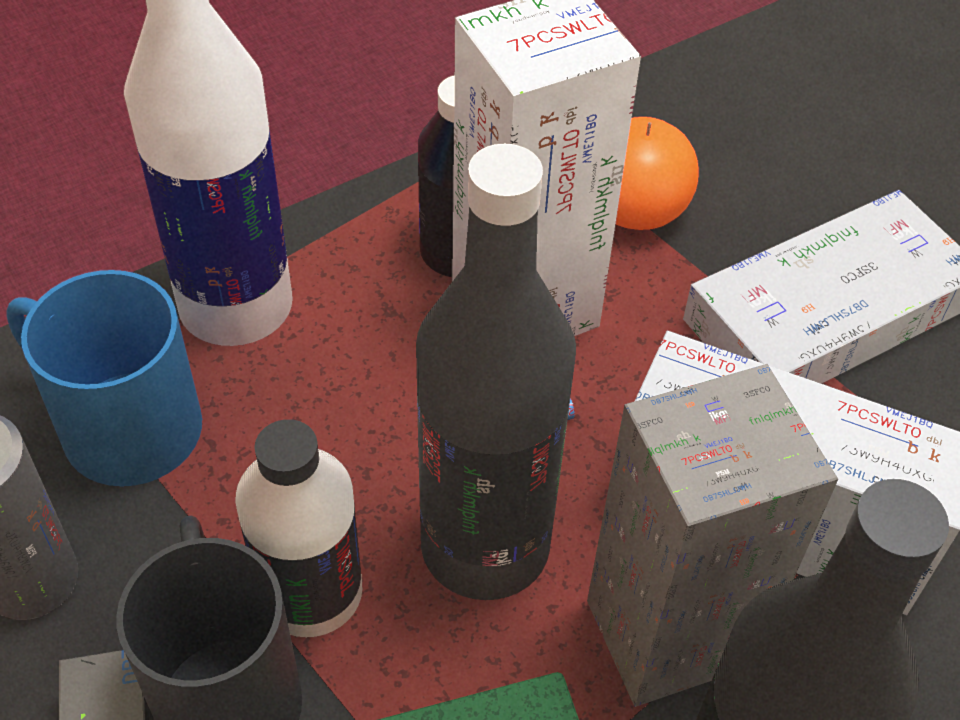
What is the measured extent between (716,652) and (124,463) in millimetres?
354

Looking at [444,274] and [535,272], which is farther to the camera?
[444,274]

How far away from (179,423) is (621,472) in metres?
0.29

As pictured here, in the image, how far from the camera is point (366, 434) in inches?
31.91

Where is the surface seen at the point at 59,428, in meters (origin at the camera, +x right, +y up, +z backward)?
(-0.243, -0.040, -0.755)

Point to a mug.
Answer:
[209,633]

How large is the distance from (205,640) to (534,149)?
1.055 feet

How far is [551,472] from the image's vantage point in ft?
2.18

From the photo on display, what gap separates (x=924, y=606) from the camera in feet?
2.46

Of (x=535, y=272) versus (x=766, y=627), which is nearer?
(x=766, y=627)

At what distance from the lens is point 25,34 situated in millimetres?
2168

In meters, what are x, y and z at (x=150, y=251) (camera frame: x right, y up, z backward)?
(-0.474, 0.156, -1.881)

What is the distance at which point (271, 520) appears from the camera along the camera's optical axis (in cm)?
64.1

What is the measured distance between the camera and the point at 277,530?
25.30 inches

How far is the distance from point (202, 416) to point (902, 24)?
65.8 cm

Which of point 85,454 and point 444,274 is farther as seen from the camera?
point 444,274

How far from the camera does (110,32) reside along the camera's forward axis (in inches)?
85.69

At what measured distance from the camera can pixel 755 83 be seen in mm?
1024
